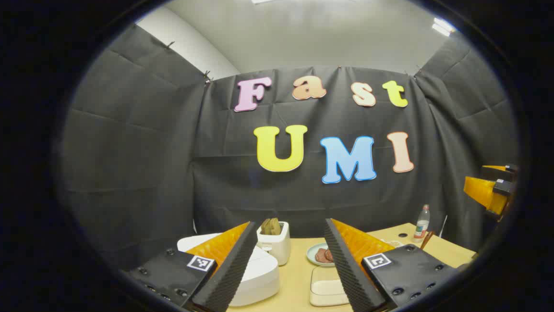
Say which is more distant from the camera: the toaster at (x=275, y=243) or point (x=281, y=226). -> Point (x=281, y=226).
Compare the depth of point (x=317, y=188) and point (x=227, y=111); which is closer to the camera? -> Point (x=317, y=188).
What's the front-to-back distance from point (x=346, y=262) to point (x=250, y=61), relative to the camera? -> 2.595 meters.
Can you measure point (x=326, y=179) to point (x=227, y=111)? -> 0.940 meters.
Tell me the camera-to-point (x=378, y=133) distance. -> 0.811 meters.
